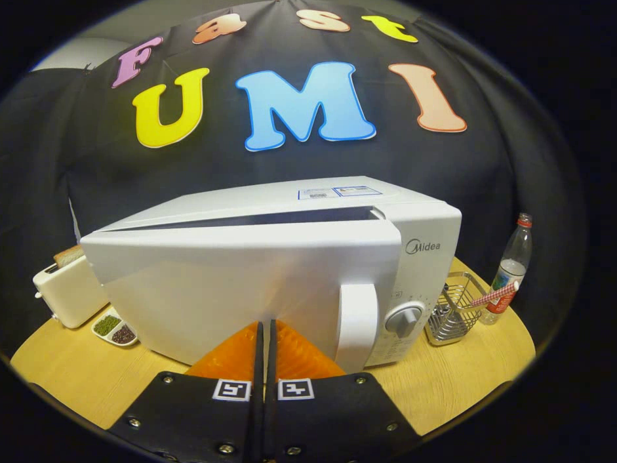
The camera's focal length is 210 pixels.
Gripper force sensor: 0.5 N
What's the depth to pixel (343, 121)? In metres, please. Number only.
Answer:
0.483
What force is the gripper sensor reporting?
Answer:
The gripper sensor is reporting 0.5 N.
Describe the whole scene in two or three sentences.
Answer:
A white Midea microwave with its door ajar stands in the middle of a light wooden table, in front of a black cloth with colourful letters reading "Fast UMI". To the left are a white toaster and a small divided dish, and to the right are a wire basket and a clear bottle with a red cap. The orange fingers of a gripper reach in from the bottom.
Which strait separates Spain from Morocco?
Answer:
The Strait of Gibraltar
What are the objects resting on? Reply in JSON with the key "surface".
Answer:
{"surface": "light wooden table"}
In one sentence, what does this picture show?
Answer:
A gripper with orange fingers is in front of a white microwave whose door is slightly open, with a few other items beside it.
